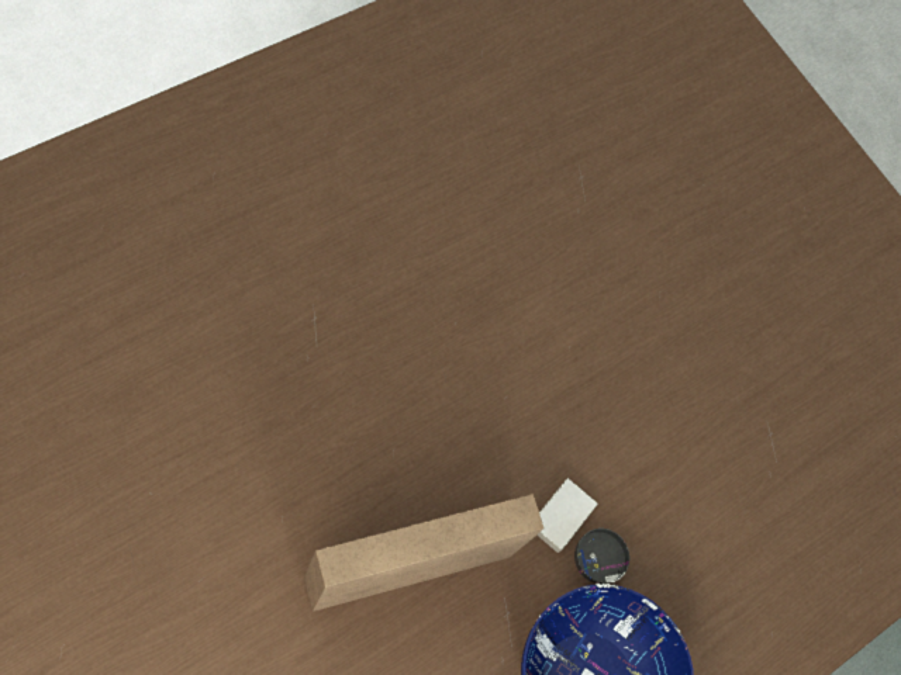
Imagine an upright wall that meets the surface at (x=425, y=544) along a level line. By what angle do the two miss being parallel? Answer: about 90°
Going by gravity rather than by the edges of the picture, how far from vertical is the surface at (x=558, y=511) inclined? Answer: about 90°
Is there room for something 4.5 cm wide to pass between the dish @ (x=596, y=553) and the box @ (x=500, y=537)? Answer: yes
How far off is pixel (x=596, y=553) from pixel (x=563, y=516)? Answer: about 5.5 cm
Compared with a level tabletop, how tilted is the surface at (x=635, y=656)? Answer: about 45°
